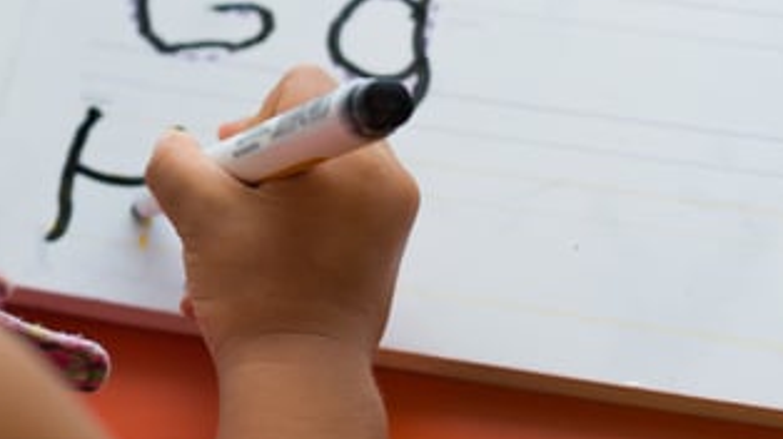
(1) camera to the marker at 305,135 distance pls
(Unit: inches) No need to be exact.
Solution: 30 in
